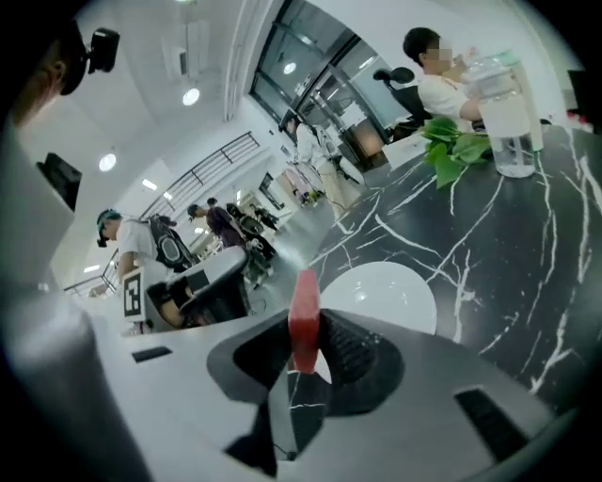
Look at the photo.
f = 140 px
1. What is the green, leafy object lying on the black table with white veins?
It appears to be a sprig of plant leaves.
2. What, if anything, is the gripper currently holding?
The gripper is holding a red, block-like object between its jaws.
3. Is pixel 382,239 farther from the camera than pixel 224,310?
Yes
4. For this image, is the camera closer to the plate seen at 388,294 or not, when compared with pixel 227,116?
Yes
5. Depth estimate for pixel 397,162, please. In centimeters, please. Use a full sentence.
Relative to the camera, pixel 397,162 sits at a depth of 205.0 cm.
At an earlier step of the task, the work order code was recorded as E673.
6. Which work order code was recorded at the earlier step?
The recorded work order code was E673.
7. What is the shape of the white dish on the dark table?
Round.
